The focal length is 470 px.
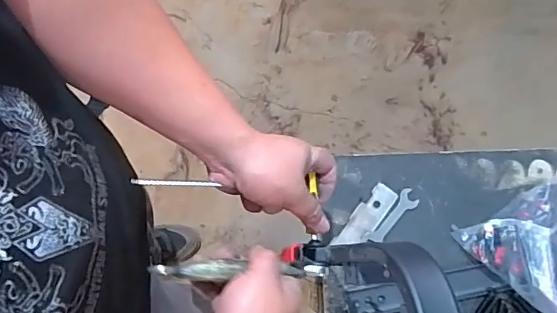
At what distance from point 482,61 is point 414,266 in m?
1.431

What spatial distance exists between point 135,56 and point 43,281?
0.581ft

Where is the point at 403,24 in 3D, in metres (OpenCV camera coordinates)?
(0.401, -0.426, 1.538)

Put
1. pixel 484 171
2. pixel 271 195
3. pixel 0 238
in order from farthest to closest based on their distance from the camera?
pixel 484 171 > pixel 271 195 > pixel 0 238

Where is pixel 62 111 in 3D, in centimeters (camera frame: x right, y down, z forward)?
(-16.0, -3.3, 34.1)

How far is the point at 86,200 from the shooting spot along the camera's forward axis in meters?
0.325

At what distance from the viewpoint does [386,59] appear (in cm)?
150.6

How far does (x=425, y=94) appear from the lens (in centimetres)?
150.5

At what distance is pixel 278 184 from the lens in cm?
42.1

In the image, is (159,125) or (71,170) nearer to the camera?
(71,170)

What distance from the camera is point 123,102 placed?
0.386 m

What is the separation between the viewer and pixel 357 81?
1477 millimetres

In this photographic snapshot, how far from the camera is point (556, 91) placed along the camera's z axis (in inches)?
64.42

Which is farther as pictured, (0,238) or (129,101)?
(129,101)

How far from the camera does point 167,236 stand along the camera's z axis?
4.220ft

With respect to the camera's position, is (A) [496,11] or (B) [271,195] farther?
(A) [496,11]

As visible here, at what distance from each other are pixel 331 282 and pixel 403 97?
3.301 ft

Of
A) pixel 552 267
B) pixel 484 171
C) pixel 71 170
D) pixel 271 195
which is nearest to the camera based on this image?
pixel 71 170

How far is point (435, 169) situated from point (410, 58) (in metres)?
0.966

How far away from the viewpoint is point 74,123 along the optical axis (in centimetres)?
34.9

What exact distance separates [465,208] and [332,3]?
108.3 centimetres

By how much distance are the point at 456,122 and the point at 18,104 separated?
1.424 m

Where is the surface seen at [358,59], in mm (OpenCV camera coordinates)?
(253, -307, 1501)
